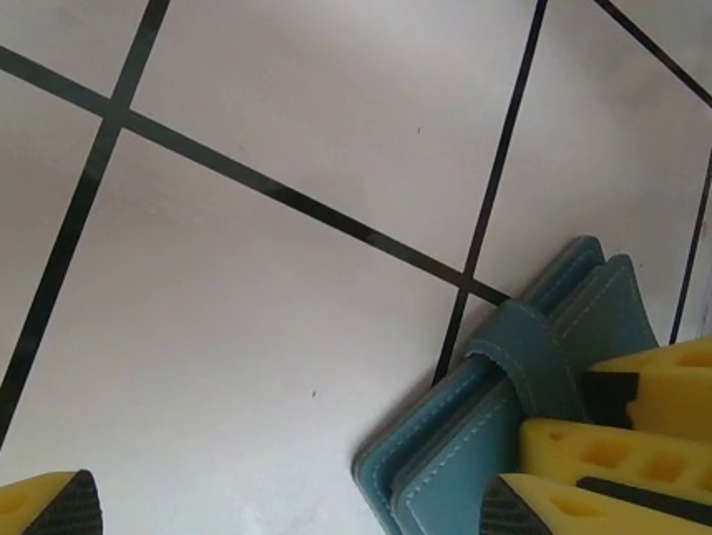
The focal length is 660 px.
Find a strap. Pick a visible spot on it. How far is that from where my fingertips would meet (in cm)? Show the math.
Where the fingertips would meet: pixel (290, 504), depth ≈ 9.4 cm
Strap: pixel (536, 364), depth ≈ 16.5 cm
Forward = object depth - fingertip depth = 16.5 - 9.4 = 7.1 cm
Right of the fingertips ≈ 6.3 cm
Down from the fingertips ≈ -0.9 cm
Distance = √(forward² + right² + down²) = √(7.1² + 6.3² + (-0.9)²) = 9.5 cm
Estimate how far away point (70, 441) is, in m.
0.124
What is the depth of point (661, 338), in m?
0.220
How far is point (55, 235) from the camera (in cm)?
12.2
